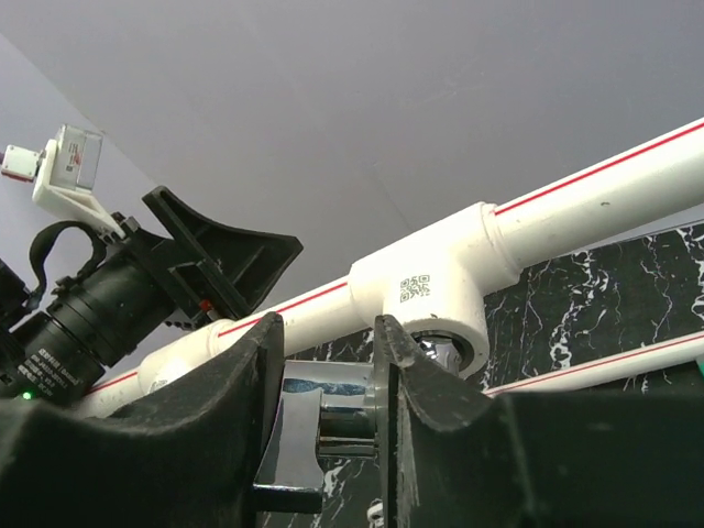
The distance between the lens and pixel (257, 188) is 83.4 centimetres.
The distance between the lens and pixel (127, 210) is 84.8 centimetres.
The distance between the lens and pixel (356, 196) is 77.8 centimetres.
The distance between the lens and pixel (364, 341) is 82.1 centimetres.
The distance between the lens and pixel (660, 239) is 60.8 centimetres.
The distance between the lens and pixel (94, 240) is 30.5 centimetres.
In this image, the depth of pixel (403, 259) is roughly 18.4 centimetres.
